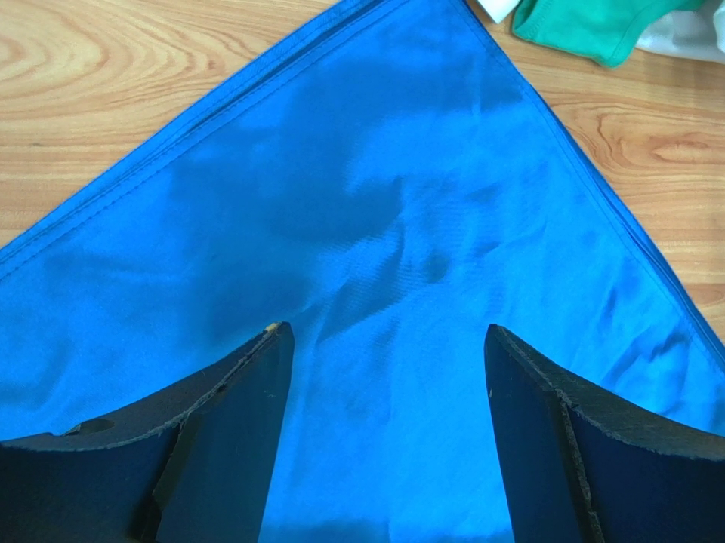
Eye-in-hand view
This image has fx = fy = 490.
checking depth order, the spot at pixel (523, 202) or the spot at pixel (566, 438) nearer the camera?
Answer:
the spot at pixel (566, 438)
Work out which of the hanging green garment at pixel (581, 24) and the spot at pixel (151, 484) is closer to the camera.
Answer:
the spot at pixel (151, 484)
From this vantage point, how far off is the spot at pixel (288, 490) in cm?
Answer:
23.4 cm
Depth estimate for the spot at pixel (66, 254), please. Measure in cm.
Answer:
21.4 cm
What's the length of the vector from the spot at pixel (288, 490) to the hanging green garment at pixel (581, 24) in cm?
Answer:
29.6 cm
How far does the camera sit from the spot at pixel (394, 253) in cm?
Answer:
25.2 cm
